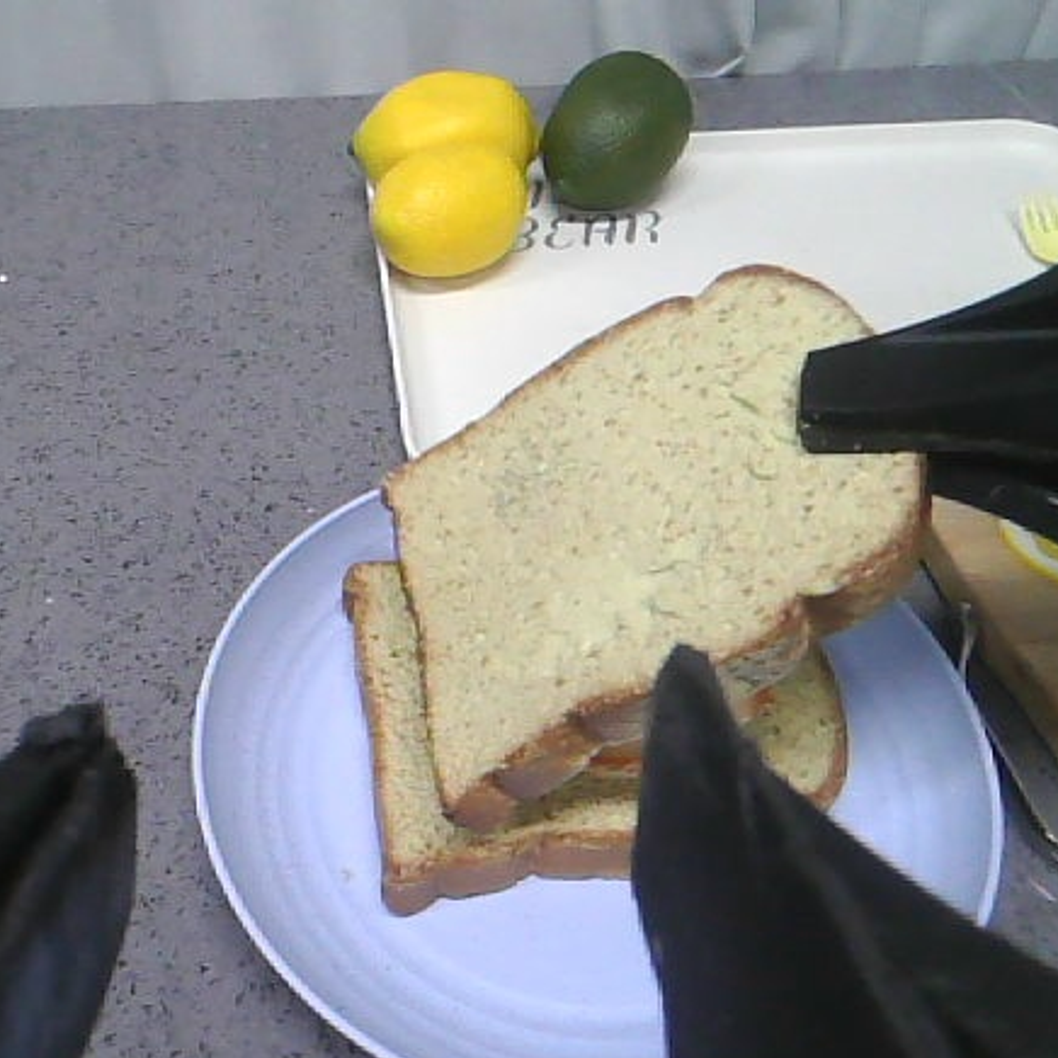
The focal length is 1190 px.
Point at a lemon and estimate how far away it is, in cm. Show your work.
Location: (447, 107)
Edges: (358, 130), (532, 115)
Apparent size = √((532 - 358)² + (130 - 115)²) = 175 px
True size ≈ 8.3 cm
Distance from the camera = focal length · true size / apparent size = 1190 · 8.3 / 175 = 56.4 cm
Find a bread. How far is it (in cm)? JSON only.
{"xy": [636, 508], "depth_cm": 30.4}
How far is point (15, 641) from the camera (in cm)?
40.1
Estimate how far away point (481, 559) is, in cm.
32.8
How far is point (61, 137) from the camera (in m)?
0.657
